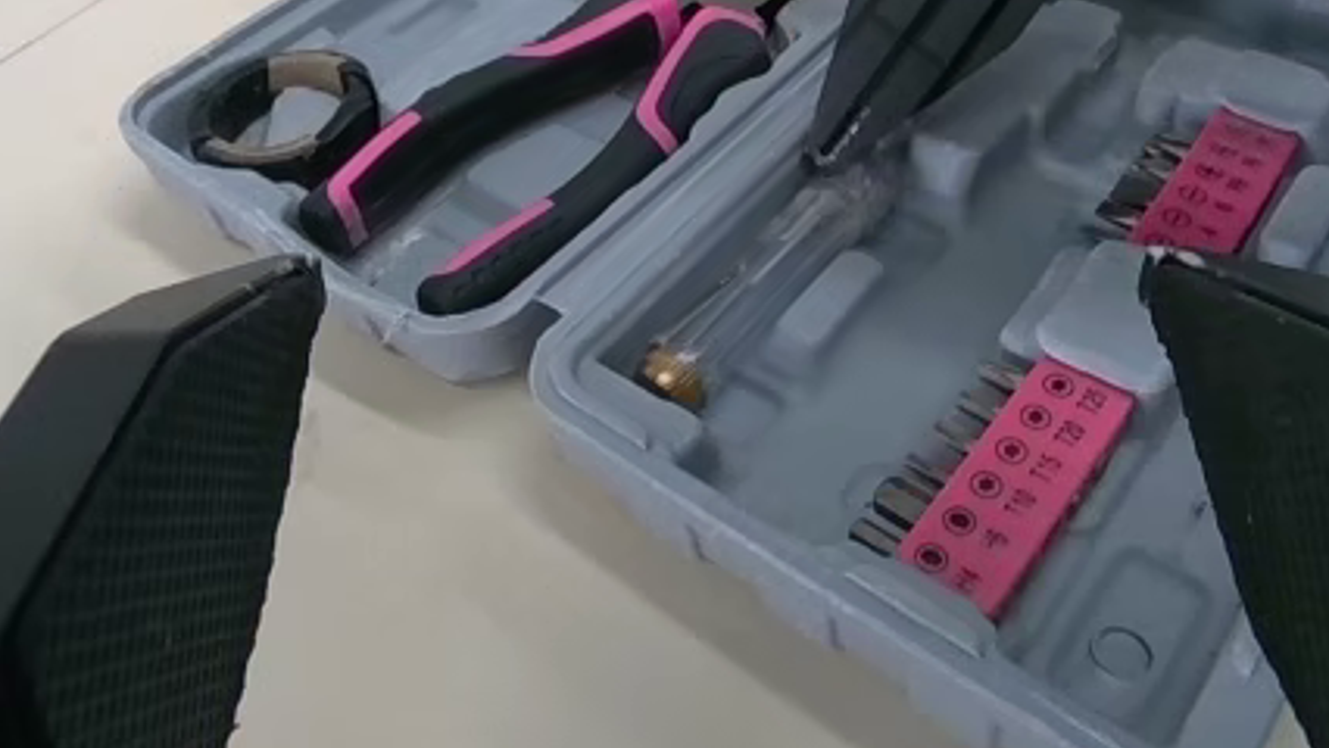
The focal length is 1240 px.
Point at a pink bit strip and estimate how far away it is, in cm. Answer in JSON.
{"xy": [1037, 456], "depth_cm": 18.5}
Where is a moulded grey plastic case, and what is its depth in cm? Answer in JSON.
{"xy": [1121, 680], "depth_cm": 16.7}
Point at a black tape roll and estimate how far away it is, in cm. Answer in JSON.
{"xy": [248, 95], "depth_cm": 28.7}
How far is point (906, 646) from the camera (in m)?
0.160
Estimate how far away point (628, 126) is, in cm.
24.8
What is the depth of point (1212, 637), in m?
0.171
